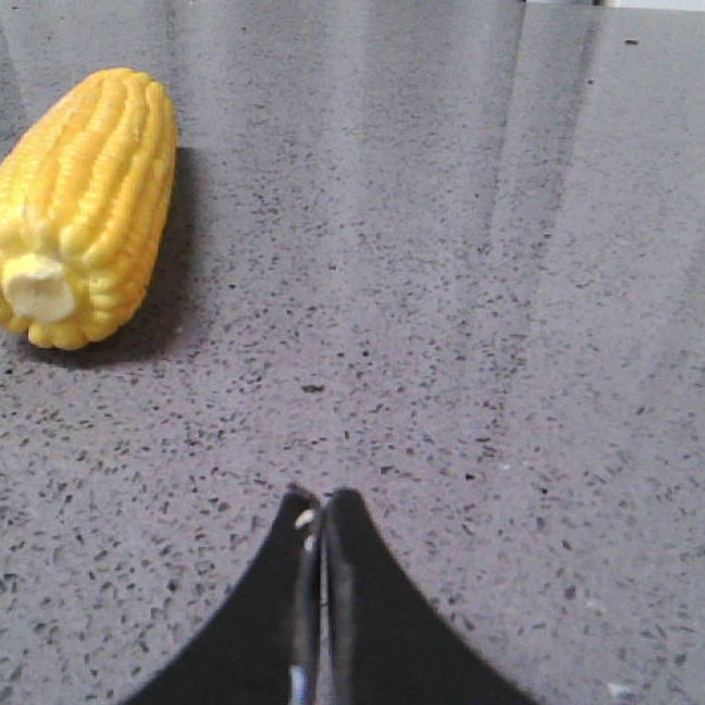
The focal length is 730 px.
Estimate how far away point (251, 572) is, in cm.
8.9
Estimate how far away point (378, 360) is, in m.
0.217
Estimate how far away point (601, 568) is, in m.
0.162
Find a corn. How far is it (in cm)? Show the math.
Position in the image: (58, 239)
Endpoints: (0, 164), (159, 243)
Size in the image = √((159 - 0)² + (243 - 164)²) = 178 px
Physical size ≈ 5.0 cm
Distance = focal length · physical size / size in the image = 730 · 5.0 / 178 = 20.5 cm
